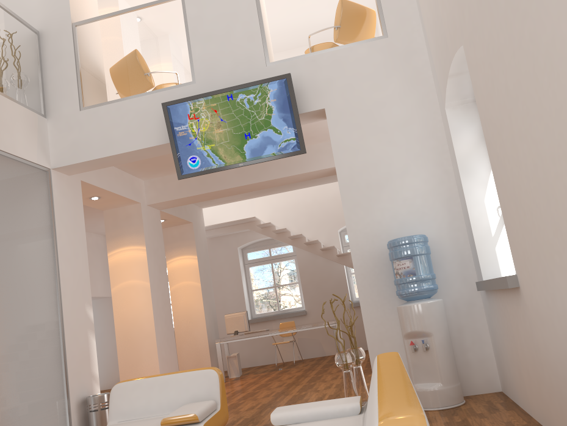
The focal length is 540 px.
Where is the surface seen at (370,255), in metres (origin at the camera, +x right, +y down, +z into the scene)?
(0.85, 0.42, 5.29)

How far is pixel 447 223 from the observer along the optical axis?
519cm

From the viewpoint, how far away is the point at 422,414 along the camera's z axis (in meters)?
1.50

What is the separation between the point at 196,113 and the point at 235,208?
267 inches

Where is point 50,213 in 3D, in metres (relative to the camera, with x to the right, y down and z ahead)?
(-2.57, 0.01, 6.00)

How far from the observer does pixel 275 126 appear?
5531 mm

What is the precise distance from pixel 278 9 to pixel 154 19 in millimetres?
1443

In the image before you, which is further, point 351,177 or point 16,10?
point 16,10

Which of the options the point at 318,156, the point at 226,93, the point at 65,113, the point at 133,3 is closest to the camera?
the point at 226,93

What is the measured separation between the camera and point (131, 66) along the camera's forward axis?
6151 mm

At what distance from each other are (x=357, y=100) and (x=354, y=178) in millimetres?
811

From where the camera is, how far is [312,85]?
5673mm

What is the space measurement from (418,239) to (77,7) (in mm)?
4932

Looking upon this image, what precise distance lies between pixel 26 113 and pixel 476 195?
186 inches

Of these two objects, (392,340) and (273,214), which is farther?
(273,214)

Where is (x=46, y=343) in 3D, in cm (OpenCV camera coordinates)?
(-240, 132, 549)

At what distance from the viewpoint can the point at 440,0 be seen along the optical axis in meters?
4.31

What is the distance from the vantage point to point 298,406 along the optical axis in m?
3.27

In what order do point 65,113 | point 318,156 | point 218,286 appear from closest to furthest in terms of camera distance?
point 65,113, point 318,156, point 218,286

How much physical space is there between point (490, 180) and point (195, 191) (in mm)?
4759

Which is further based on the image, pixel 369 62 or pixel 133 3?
pixel 133 3

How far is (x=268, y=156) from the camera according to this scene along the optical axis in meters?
5.57

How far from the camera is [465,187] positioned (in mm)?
4911
